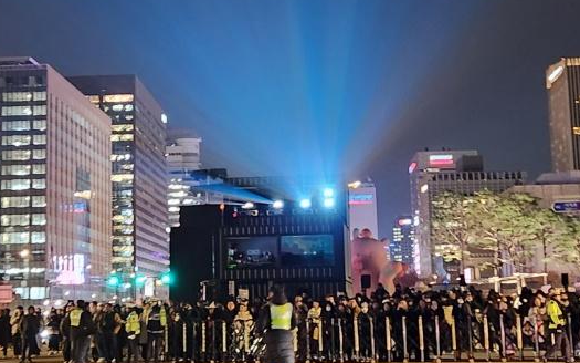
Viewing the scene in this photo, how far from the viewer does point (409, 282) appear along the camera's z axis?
6113 cm

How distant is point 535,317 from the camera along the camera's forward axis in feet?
92.0

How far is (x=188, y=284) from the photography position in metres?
46.0

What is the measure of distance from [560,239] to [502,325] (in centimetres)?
4579

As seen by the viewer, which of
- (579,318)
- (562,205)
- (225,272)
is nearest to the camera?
(579,318)

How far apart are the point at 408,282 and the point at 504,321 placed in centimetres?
3322

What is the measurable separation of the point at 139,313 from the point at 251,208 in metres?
18.2

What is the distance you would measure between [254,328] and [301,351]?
1.48 metres

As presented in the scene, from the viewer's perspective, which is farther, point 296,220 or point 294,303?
point 296,220

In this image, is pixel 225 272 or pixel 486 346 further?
pixel 225 272

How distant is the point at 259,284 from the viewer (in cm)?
4561

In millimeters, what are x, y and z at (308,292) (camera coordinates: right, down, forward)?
(725, 4648, 45773)

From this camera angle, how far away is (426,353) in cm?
2876

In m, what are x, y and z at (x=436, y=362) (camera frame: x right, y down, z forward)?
(3.60, 4.49, 27.77)

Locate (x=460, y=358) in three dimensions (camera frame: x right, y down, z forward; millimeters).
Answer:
(4320, 4519, 28768)

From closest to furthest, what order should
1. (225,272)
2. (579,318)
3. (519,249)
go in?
(579,318) → (225,272) → (519,249)

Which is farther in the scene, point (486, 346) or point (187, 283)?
point (187, 283)

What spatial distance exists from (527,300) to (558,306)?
253cm

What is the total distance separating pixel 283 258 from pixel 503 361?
725 inches

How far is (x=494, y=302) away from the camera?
93.7ft

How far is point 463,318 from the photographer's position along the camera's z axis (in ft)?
92.9

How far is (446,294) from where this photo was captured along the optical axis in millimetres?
30839

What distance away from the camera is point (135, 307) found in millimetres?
30343
